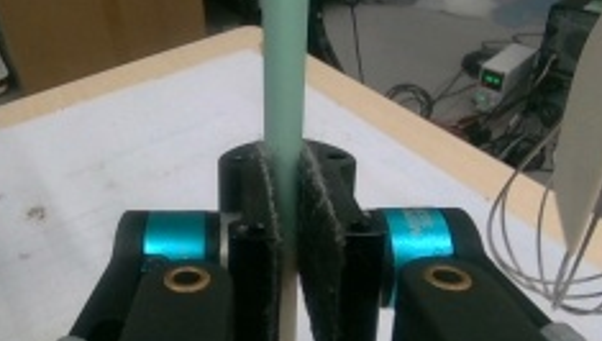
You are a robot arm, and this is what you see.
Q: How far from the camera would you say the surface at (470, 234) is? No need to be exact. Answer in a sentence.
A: The surface at (470, 234) appears at a camera distance of 3 inches.
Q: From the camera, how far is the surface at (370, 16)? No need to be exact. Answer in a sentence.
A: From the lens, the surface at (370, 16) is about 97 inches away.
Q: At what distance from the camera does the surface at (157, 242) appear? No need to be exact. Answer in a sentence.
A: The z-distance from the camera to the surface at (157, 242) is 3 inches.
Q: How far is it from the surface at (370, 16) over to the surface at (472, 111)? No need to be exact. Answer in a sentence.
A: The vector from the surface at (370, 16) to the surface at (472, 111) has a length of 33 inches.
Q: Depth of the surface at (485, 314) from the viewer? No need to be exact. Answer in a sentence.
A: The surface at (485, 314) appears at a camera distance of 3 inches.
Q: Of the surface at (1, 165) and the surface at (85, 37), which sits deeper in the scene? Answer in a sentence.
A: In this photo, of the surface at (1, 165) and the surface at (85, 37), the more distant one is the surface at (85, 37).
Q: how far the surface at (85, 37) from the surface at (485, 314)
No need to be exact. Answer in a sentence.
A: The estimated distance from the surface at (485, 314) to the surface at (85, 37) is 82 inches.
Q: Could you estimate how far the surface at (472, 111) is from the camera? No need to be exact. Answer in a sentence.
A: From the viewpoint of this photo, the surface at (472, 111) is 72 inches away.
